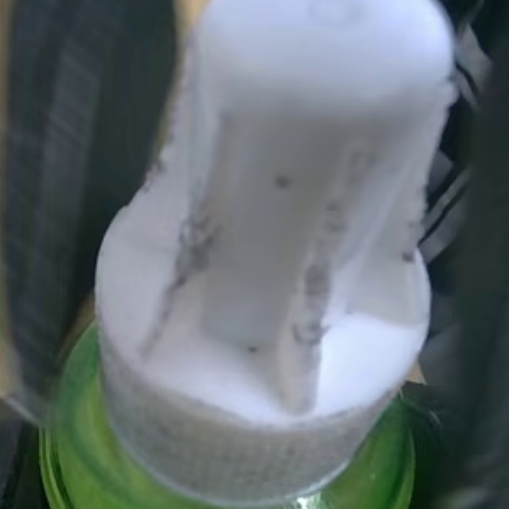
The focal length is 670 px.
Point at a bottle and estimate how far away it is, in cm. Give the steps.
Position in the image: (228, 455)
Opposite edges: (104, 244), (420, 344)
Apparent size = √((420 − 104)² + (344 − 244)²) = 331 px
True size ≈ 2.8 cm
Distance = focal length × true size / apparent size = 670 × 2.8 / 331 = 5.7 cm
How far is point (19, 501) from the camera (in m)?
0.07
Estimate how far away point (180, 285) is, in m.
0.06
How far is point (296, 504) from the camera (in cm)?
6.3
